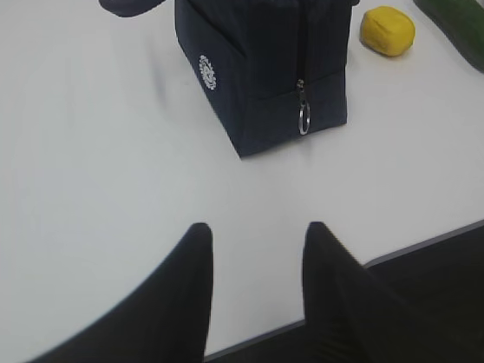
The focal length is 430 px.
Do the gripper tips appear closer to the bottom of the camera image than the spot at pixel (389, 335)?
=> No
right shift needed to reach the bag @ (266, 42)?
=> Yes
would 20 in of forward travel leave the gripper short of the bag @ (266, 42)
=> No
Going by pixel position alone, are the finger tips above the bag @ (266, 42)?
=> No
